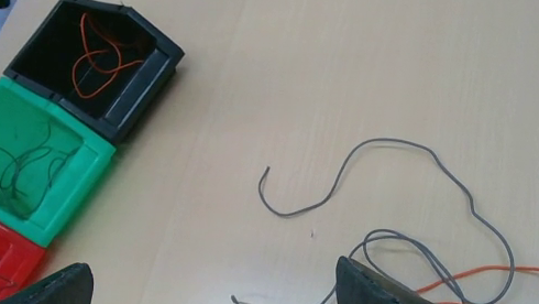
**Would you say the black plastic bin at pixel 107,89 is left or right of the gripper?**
Left

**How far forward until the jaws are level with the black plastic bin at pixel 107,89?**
36.7 centimeters

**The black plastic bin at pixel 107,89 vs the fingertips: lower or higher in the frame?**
Higher

